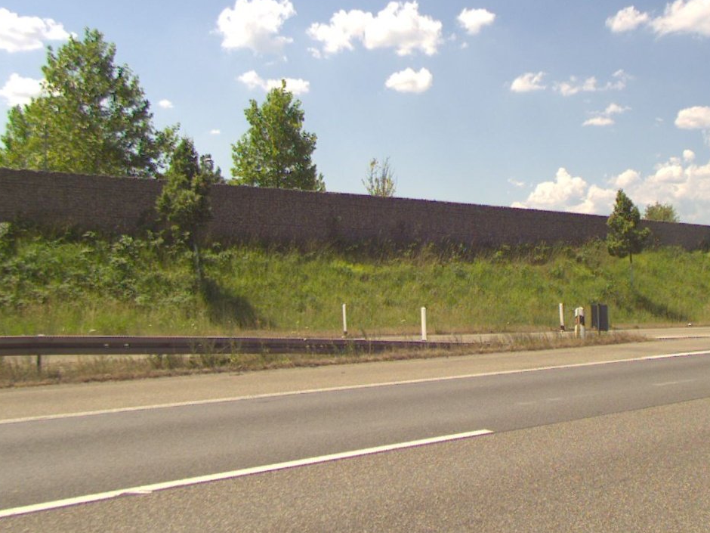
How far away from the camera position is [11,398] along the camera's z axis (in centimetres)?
1049

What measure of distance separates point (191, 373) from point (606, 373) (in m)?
7.28

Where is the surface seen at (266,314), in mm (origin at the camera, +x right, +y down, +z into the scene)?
(-3138, 1672, 27206)

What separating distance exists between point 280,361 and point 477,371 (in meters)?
3.78

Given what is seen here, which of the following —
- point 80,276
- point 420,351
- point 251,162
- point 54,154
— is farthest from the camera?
point 251,162

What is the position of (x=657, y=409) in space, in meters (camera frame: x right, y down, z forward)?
(3.71, 1.68, 8.89)

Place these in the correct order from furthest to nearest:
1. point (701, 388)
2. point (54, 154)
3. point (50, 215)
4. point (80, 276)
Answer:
point (54, 154), point (50, 215), point (80, 276), point (701, 388)

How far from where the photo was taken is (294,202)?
32746 mm

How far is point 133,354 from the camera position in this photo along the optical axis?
13.8m

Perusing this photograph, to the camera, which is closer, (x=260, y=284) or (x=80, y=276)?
(x=80, y=276)

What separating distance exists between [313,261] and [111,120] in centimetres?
1187

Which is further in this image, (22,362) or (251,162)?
(251,162)

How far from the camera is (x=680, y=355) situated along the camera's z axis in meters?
16.3

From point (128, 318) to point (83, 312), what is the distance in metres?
2.24

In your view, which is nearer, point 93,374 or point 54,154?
point 93,374

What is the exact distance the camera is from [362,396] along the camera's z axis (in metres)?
10.2

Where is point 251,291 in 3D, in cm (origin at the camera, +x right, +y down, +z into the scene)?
(-382, 90, 2838)

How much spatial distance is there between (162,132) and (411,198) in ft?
40.6

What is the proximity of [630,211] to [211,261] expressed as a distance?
71.0 ft

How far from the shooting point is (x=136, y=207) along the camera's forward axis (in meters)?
30.0

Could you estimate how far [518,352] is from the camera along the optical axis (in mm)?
17394

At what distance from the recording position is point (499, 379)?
39.7 ft

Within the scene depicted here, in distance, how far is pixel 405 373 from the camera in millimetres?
13242
